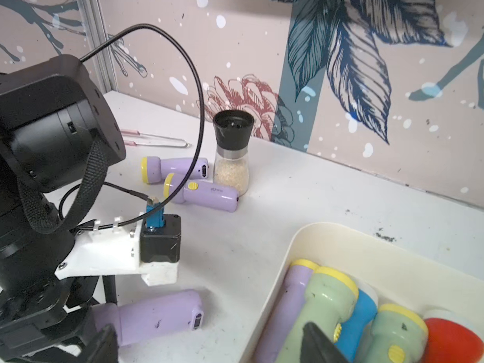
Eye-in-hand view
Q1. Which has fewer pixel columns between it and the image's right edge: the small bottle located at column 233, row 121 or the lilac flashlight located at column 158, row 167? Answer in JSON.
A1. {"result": "the small bottle"}

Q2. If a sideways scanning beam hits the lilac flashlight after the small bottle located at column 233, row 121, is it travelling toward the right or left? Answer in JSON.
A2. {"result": "left"}

